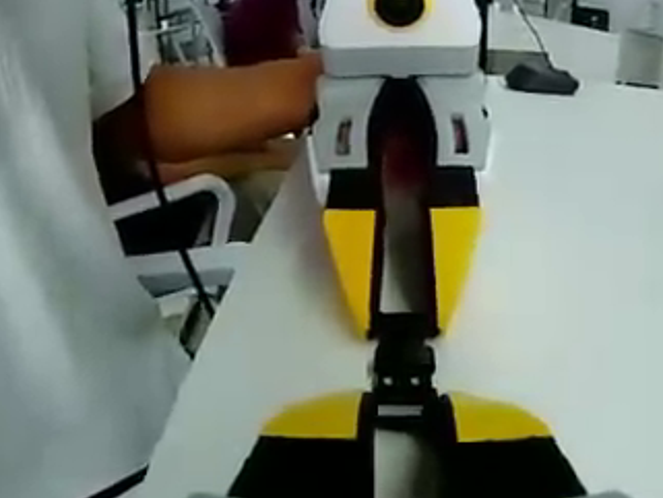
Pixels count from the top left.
Is pixel [562, 83] located more distant from the camera compared to the buckle located at [403, 366]? True or false?
true

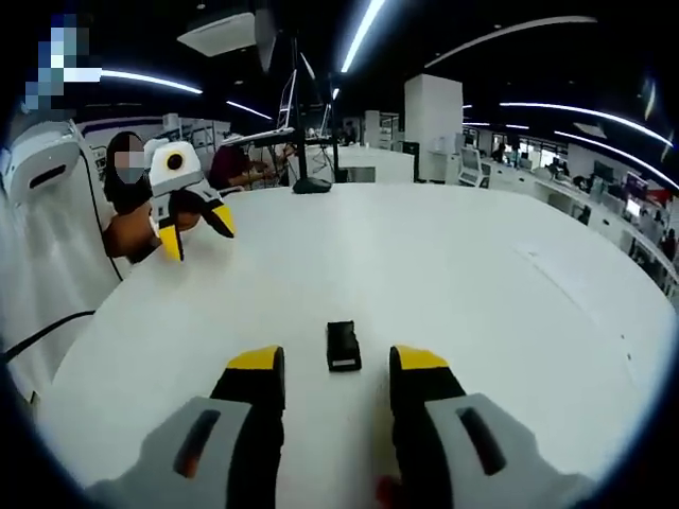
Is the small black buckle located at [342, 346] located more distant from the camera compared to the white table located at [488, 276]? True or false?
false

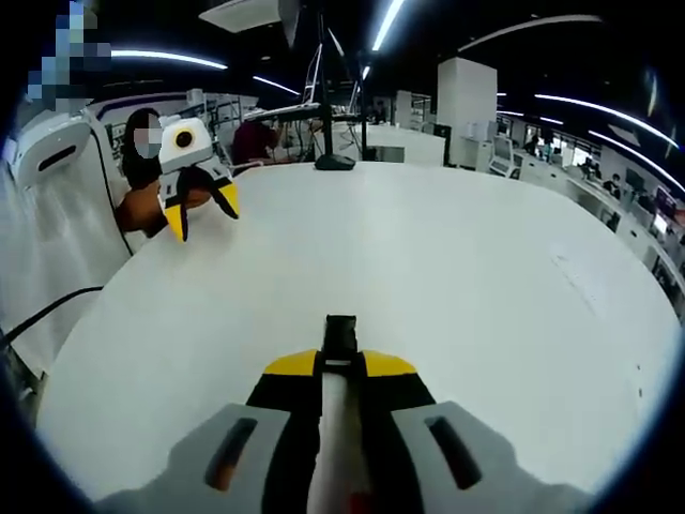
Is the dark stand located at [334, 162] located more distant from the camera compared to the round white table located at [482, 268]? True or false?
true

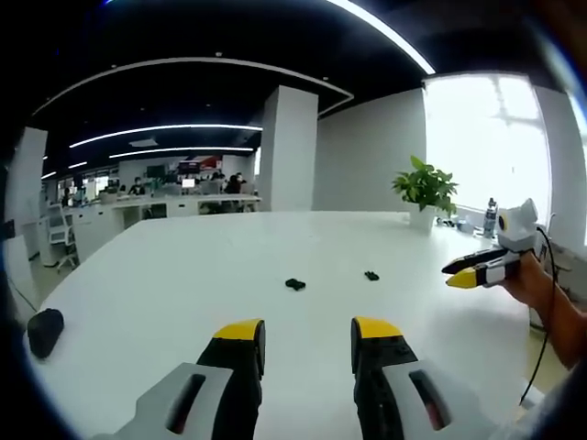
Is the potted plant located at [424, 191] located more distant from the camera compared to the white table located at [165, 275]? True or false?
true

